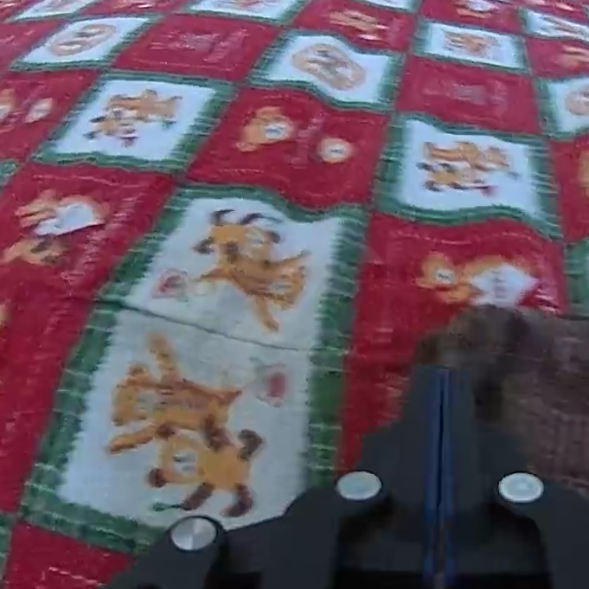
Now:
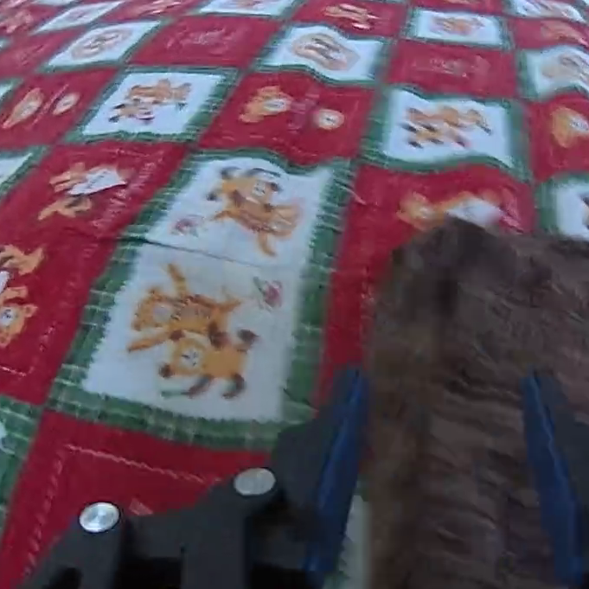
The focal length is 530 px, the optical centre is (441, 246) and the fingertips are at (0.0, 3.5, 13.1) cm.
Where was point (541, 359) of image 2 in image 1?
out of view
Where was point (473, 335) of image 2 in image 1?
[518, 452]
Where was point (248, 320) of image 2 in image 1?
[250, 416]
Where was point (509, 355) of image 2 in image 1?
[559, 475]
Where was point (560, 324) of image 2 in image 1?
out of view
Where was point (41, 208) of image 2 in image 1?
[4, 247]
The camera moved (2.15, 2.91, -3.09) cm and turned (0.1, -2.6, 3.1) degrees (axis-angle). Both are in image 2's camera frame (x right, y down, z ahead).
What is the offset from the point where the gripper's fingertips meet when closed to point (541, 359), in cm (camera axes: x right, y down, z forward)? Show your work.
Same point in image 1: out of view, so can't triangulate
Depth by eye: about 16.7 cm
Right of the camera = (x - centre x) * depth / focal length = (541 - 441) * 16.7 / 530 = 3.2 cm
Down from the camera = (y - centre y) * depth / focal length = (359 - 246) * 16.7 / 530 = 3.6 cm
Offset = (right, down, depth) - fingertips = (3.2, 3.6, 16.7) - (0.0, 3.5, 13.1) = (3.2, 0.1, 3.6) cm
Between the fingers? no
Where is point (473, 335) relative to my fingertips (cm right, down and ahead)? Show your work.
Same point in image 1: (518, 452)
Lens distortion: too large to triangulate
Depth by eye: about 17.1 cm
Right of the camera = (x - centre x) * depth / focal length = (473 - 441) * 17.1 / 530 = 1.0 cm
Down from the camera = (y - centre y) * depth / focal length = (335 - 246) * 17.1 / 530 = 2.9 cm
Offset = (right, down, depth) - fingertips = (1.0, 2.9, 17.1) - (0.0, 3.5, 13.1) = (1.0, -0.6, 4.0) cm
Between the fingers? no
